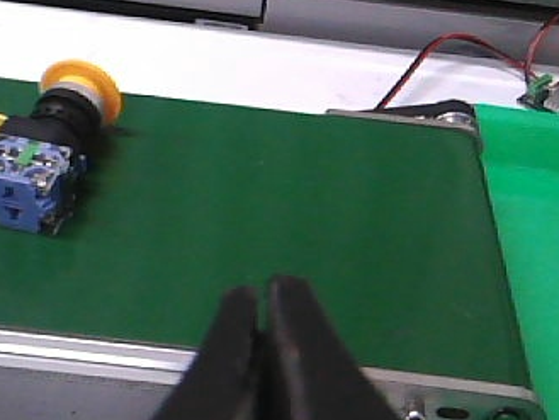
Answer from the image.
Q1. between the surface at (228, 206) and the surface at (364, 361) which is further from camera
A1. It would be the surface at (228, 206).

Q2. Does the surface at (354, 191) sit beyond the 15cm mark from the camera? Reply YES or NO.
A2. YES

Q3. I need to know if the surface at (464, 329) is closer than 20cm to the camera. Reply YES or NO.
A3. NO

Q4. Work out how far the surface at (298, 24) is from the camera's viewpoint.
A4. The camera is 58.9cm from the surface at (298, 24).

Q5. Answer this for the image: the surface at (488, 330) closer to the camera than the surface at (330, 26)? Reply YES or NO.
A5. YES

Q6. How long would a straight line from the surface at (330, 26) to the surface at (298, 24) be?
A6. ~2.3cm

